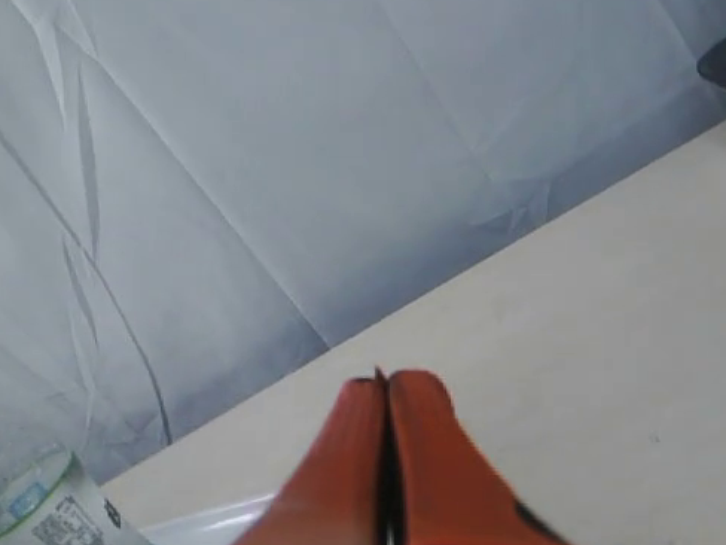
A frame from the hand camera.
Q1. depth of pixel (341,250)
(Unit: inches) Leave out the unit.
A1. 31.1

Q2. When you look at this picture and think about how far things are from the camera, which would you say is nearer, the point at (216,529) or pixel (246,45)?
A2. point at (216,529)

Q3. Is pixel (475,505) farther from the camera than pixel (704,387), or is it the other way around?
A3. pixel (704,387)

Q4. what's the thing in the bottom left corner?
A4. It's a white cylindrical container with a green rim and a printed label that looks to have a QR-style code on it.

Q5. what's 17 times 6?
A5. 17 times 6 is 102.

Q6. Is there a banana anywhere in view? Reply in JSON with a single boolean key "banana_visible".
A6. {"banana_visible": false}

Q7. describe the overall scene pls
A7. The view is tilted, showing a pale tabletop with wrinkled whitish-grey sheeting hanging behind it. Two reddish-orange gripper fingers come in from the bottom, close together. A labelled white container is partly visible on one side, and a dark object just pokes in at the opposite edge.

Q8. How far into the scene is pixel (566,328), counting from the camera in inches? Leave out the unit.
A8. 21.4

